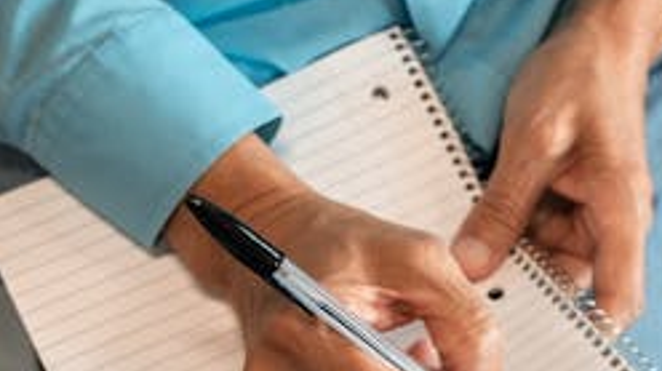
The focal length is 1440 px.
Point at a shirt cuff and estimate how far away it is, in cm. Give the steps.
Location: (145, 121)
Edge pixels: (60, 182), (228, 62)
Span in pixels = √((228 - 60)² + (182 - 62)²) = 206 px
Physical span ≈ 8.5 cm
Distance = focal length × physical span / span in pixels = 1440 × 8.5 / 206 = 59.4 cm
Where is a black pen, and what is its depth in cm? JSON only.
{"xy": [321, 302], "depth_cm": 51.2}
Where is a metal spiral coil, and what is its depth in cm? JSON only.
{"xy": [567, 292], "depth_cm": 61.3}
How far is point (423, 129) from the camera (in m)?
0.65
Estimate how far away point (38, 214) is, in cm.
62.0
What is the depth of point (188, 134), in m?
0.59
